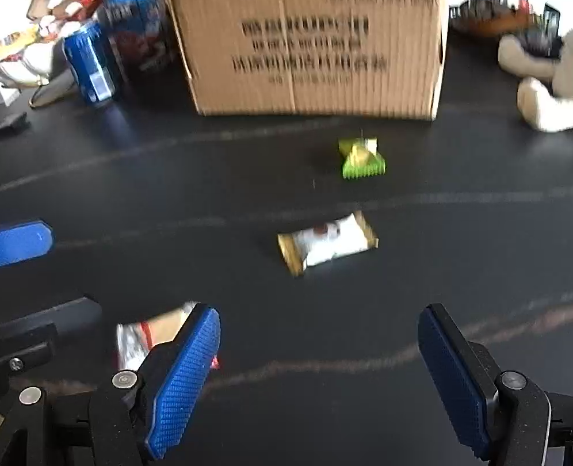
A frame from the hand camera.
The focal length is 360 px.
What depth would a depth sensor at the camera report for pixel (478, 436)?

6.2 centimeters

What depth does the camera see pixel (47, 412) at?

6.3 centimeters

What distance is pixel (30, 89) from the camera at?

54.0 centimeters

I need to know: is pixel (518, 144) nearer the camera than pixel (460, 348) is? (yes/no)

no

